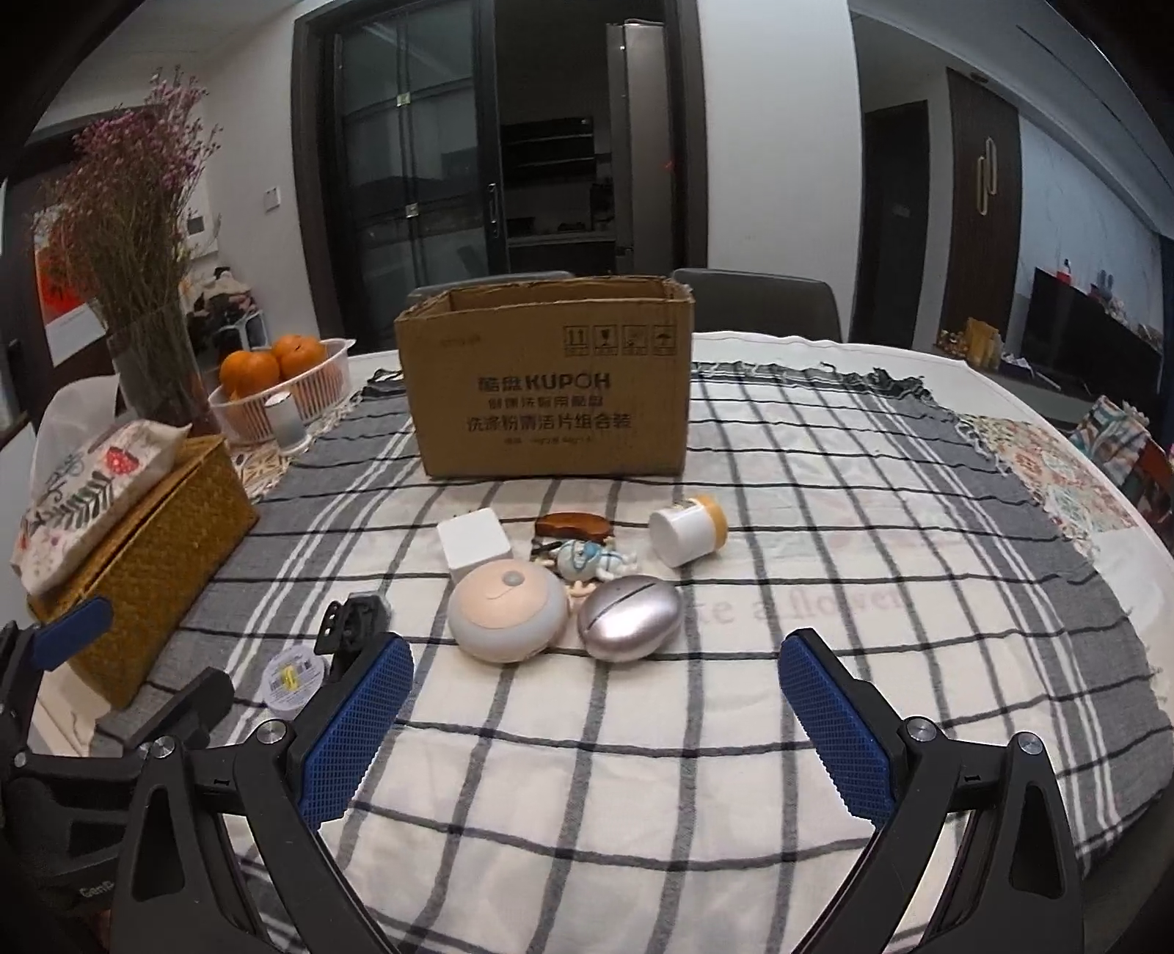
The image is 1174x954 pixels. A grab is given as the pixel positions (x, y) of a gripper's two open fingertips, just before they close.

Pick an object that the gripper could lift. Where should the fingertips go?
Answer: [[440, 642], [573, 588]]

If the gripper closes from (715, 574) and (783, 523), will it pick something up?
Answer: No

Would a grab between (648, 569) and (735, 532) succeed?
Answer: Yes

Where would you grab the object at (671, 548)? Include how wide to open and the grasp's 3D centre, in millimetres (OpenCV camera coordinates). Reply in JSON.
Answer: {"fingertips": [[633, 536], [740, 549]], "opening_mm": 74, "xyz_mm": [64, 26, 305]}

